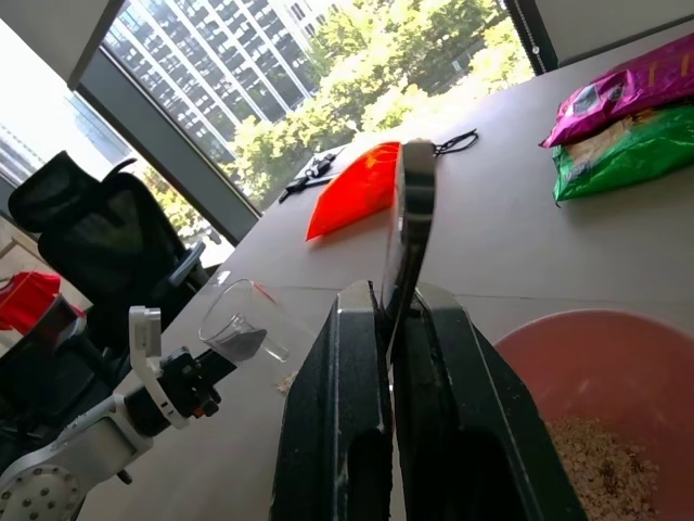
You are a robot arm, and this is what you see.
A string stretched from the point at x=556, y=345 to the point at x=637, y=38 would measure 605 millimeters.
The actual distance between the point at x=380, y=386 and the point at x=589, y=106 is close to 436 millimeters.
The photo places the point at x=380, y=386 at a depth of 61 millimeters.
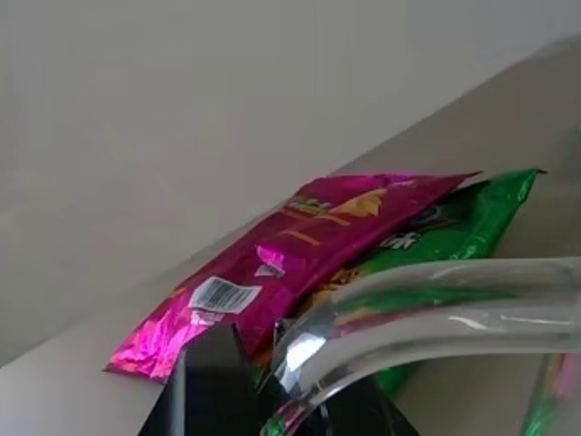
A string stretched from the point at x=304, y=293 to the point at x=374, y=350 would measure 263 millimeters.
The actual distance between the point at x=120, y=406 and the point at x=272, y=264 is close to 120 millimeters.
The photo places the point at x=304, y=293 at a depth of 341 millimeters.
